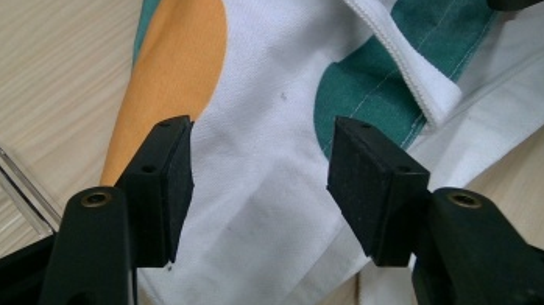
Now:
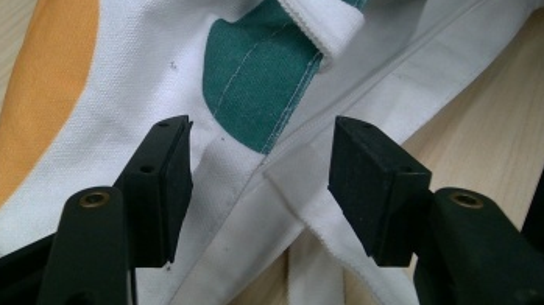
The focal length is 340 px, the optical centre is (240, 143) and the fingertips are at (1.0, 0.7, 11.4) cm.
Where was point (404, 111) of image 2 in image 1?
[475, 150]
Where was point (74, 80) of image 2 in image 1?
[198, 97]
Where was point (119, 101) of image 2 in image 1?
[234, 120]
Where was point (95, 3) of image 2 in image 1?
[223, 35]
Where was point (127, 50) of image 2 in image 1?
[248, 77]
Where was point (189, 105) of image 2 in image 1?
[295, 133]
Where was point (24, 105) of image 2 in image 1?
[150, 113]
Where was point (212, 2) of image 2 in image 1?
[323, 43]
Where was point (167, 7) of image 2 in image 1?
[286, 44]
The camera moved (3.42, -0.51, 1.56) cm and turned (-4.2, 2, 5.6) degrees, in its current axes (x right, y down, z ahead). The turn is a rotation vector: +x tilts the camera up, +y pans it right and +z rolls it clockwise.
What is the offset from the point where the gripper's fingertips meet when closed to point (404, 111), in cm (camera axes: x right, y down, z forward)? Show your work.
Same point in image 1: (475, 150)
Lens distortion: small
Without the rotation = (475, 150) rotated by (4.2, -2, -5.6) degrees = (457, 103)
Parallax in x = 457 - 404 = 53 px
Pixels from centre = 457 - 240 = 217 px
Depth = (focal length * move right - pixels from centre * move ahead) / parallax = (340 * 3.42 - 217 * 1.56) / 53 = (1162.8 - 338.52) / 53 = 824.28 / 53 = 15.6 cm
Right of the camera = (x - centre x) * depth / focal length = (404 - 240) * 15.6 / 340 = 7.5 cm
Down from the camera = (y - centre y) * depth / focal length = (111 - 143) * 15.6 / 340 = -1.5 cm
Offset = (right, down, depth) - fingertips = (7.5, -1.5, 15.6) - (1.0, 0.7, 11.4) = (6.5, -2.2, 4.2) cm
Is that point where the fingertips would close? no
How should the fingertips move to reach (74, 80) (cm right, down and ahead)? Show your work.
Same point in image 1: (198, 97)
Lens distortion: small
Without the rotation = (198, 97) rotated by (4.2, -2, -5.6) degrees = (180, 76)
Parallax in x = 180 - 74 = 106 px
Pixels from centre = 180 - 240 = -60 px
Depth = (focal length * move right - pixels from centre * move ahead) / parallax = (340 * 3.42 - (-60) * 1.56) / 106 = (1162.8 - (-93.6)) / 106 = 1256.4 / 106 = 11.9 cm
Right of the camera = (x - centre x) * depth / focal length = (74 - 240) * 11.9 / 340 = -5.8 cm
Down from the camera = (y - centre y) * depth / focal length = (80 - 143) * 11.9 / 340 = -2.2 cm
Offset = (right, down, depth) - fingertips = (-5.8, -2.2, 11.9) - (1.0, 0.7, 11.4) = (-6.8, -2.9, 0.5) cm
Is that point where the fingertips would close? no
